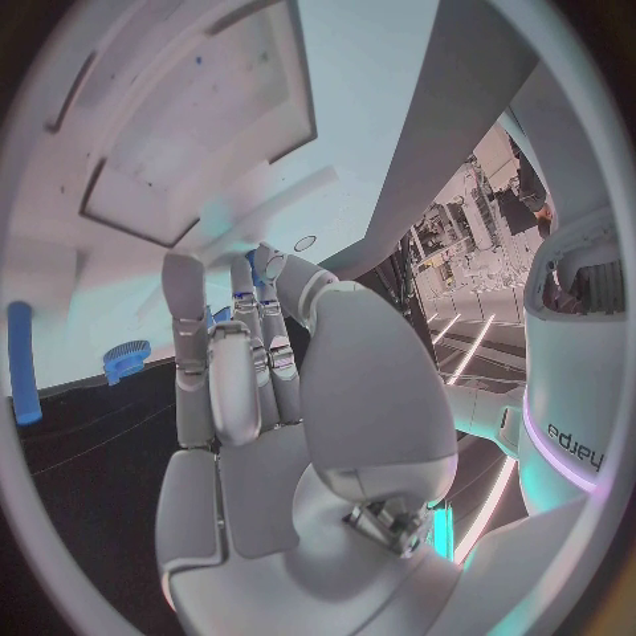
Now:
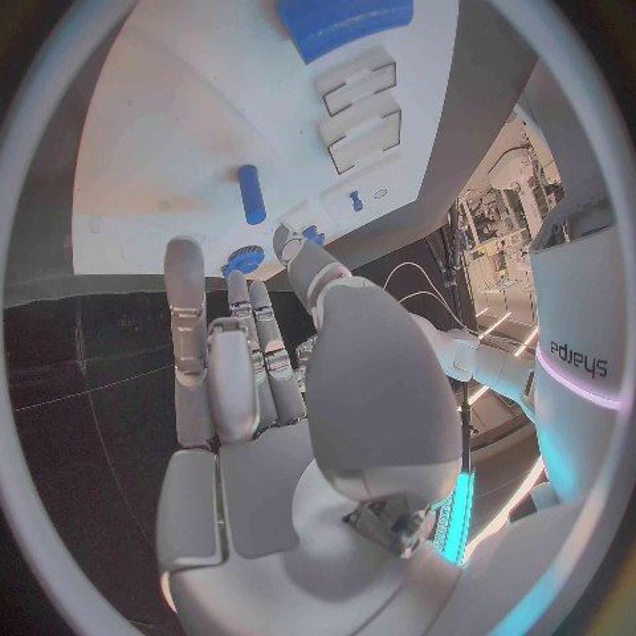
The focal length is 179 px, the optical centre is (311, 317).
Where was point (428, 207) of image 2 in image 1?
[379, 241]
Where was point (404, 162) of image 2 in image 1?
[343, 185]
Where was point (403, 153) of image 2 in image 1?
[339, 167]
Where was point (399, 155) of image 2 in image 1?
[331, 173]
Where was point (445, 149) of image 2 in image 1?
[413, 160]
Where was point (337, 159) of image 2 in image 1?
[140, 223]
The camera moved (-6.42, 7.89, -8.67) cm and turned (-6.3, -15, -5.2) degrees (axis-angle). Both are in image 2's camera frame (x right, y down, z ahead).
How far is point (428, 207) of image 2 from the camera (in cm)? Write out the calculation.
Same point in image 1: (379, 241)
Lens distortion: too large to triangulate
Depth by eye ≈ 34.5 cm
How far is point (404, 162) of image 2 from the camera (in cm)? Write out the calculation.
Same point in image 1: (343, 185)
Lens distortion: too large to triangulate
Depth by eye ≈ 18.1 cm
